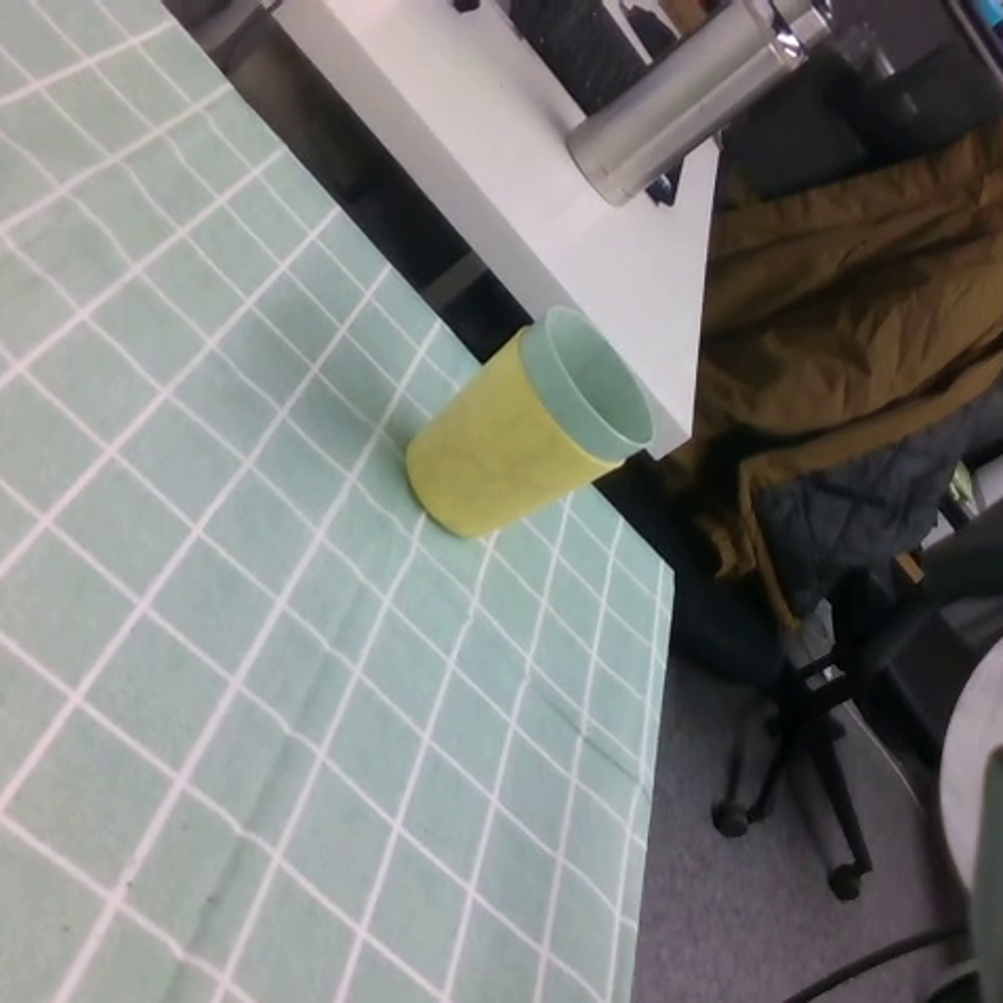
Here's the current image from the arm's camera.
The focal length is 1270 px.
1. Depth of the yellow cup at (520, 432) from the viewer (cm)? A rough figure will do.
approximately 55 centimetres
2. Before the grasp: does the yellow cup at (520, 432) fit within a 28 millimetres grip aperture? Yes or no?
no
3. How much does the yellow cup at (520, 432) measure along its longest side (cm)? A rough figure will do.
approximately 12 centimetres
